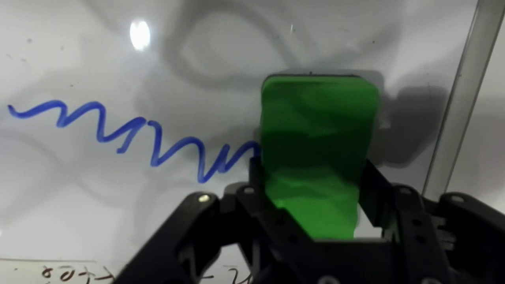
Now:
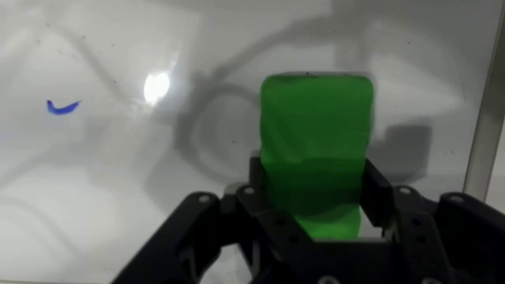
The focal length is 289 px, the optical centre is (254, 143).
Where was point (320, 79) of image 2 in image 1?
[277, 91]
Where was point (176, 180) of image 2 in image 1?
[148, 177]
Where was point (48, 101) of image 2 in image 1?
[9, 105]
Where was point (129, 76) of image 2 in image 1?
[87, 80]
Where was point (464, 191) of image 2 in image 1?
[425, 184]
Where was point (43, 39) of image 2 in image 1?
out of view
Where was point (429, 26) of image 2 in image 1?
[400, 22]
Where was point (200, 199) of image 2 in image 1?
on the gripper
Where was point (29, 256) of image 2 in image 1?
[24, 241]
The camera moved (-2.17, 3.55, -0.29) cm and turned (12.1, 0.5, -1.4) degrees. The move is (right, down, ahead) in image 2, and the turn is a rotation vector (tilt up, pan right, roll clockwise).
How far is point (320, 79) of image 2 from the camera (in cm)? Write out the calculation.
In image 1: (277, 91)
Lens distortion: small
Corrected for the turn = (277, 91) rotated by (-12.1, -0.5, 1.4) degrees = (275, 153)
Shift in y = 153 − 79 = 74 px
Pixels from centre = 153 − 143 = 10 px
Depth = (focal length × move down − pixels from centre × move ahead) / shift = (289 × 3.55 − 10 × (-0.29)) / 74 = (1025.95 − (-2.9)) / 74 = 1028.85 / 74 = 13.9 cm
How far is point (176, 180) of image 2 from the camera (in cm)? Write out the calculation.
In image 1: (148, 177)
Lens distortion: small
Corrected for the turn = (148, 177) rotated by (-12.1, -0.5, 1.4) degrees = (138, 239)
Shift in y = 239 − 180 = 59 px
Pixels from centre = 239 − 143 = 96 px
Depth = (focal length × move down − pixels from centre × move ahead) / shift = (289 × 3.55 − 96 × (-0.29)) / 59 = (1025.95 − (-27.84)) / 59 = 1053.79 / 59 = 17.9 cm
